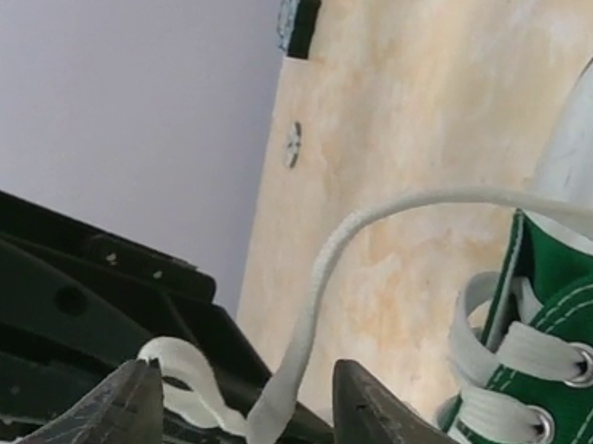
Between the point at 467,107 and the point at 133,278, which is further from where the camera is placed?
the point at 467,107

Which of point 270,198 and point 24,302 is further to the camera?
point 270,198

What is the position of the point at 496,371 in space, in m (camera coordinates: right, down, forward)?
(0.047, 0.035, 0.163)

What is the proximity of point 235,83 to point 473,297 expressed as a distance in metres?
0.568

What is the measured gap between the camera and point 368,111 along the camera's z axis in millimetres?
434

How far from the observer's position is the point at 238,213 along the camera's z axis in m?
0.764

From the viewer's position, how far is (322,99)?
1.756ft

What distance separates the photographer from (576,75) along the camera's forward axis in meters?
0.242

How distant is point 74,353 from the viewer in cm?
18.7

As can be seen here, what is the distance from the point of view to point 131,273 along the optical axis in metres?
0.223

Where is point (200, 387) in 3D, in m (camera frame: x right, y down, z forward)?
(-0.024, 0.041, 0.167)

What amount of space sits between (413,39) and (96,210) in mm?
453

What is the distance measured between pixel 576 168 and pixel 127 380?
0.370ft

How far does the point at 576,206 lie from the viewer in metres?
0.156

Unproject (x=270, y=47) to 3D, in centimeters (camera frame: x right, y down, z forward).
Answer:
(-2.8, -17.8, 72.4)

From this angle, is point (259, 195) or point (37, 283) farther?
point (259, 195)

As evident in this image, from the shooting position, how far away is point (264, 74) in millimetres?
728

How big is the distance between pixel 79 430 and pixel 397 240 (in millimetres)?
281

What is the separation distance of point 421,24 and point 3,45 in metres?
0.463

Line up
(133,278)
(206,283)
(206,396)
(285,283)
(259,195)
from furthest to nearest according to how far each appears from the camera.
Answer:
(259,195) → (285,283) → (206,283) → (133,278) → (206,396)

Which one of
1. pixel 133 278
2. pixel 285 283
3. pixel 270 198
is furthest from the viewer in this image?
pixel 270 198

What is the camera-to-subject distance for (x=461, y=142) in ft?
1.030

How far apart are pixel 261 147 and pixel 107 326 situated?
1.886 feet
